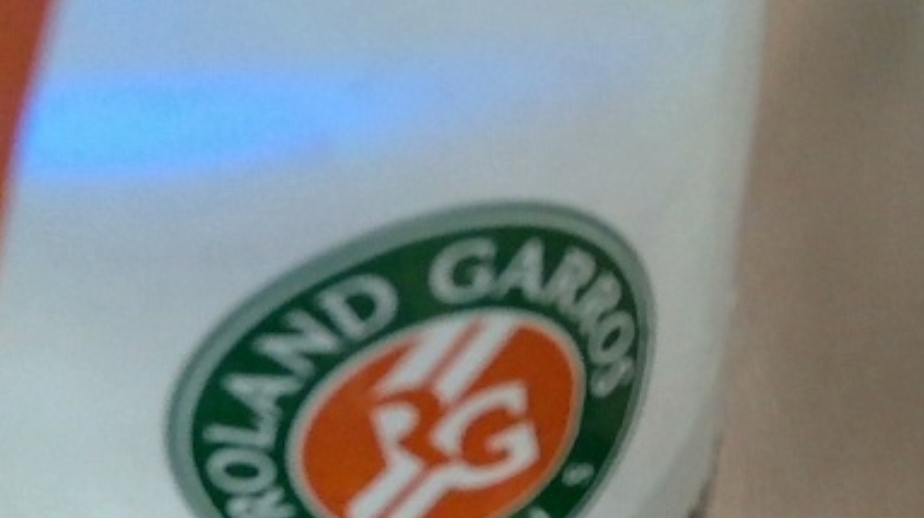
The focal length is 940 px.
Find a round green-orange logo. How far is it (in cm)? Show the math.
Position in the image: (406, 415)
Edges: (192, 502), (649, 319)
Size in the image = √((649 - 192)² + (502 - 319)²) = 492 px
Actual size ≈ 3.5 cm
Distance from the camera = focal length · actual size / size in the image = 940 · 3.5 / 492 = 6.7 cm
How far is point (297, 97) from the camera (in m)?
0.052
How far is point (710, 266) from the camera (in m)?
0.078
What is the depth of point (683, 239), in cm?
7.1
